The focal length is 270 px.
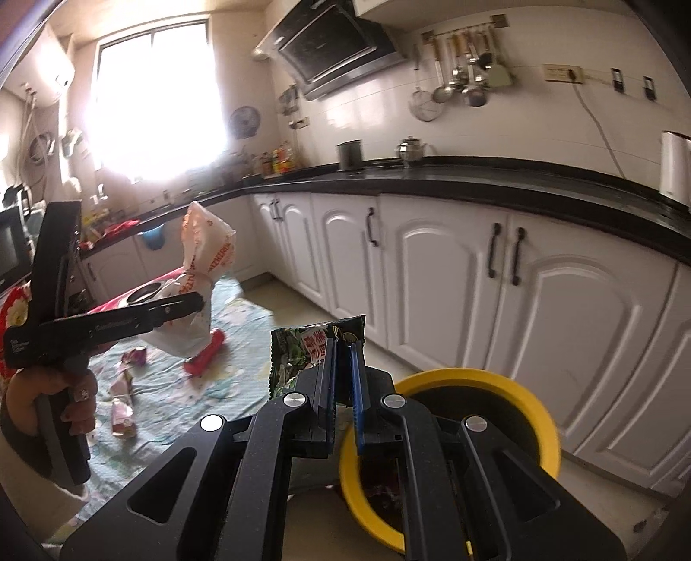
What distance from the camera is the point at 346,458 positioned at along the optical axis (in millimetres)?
259

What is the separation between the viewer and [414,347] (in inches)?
34.28

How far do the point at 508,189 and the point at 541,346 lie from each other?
359 millimetres

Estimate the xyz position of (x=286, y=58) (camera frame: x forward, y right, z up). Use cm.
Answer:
(128.6, -38.5, 152.3)

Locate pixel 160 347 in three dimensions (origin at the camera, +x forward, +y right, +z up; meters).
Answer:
(0.179, -0.153, -0.054)

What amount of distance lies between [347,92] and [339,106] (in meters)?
0.120

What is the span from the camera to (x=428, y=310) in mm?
755

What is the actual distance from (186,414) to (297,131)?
2.165 metres

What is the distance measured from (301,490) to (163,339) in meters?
0.298

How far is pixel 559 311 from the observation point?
0.413 m

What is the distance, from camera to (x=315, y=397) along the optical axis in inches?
3.29

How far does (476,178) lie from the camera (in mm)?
524

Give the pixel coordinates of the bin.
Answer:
(380, 492)

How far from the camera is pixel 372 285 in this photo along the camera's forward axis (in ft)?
3.093

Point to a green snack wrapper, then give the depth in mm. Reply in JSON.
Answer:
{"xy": [298, 350], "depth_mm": 126}

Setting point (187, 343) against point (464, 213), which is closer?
point (187, 343)

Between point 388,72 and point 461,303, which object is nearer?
point 461,303

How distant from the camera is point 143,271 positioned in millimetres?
1342

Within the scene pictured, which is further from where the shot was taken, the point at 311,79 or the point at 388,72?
the point at 311,79
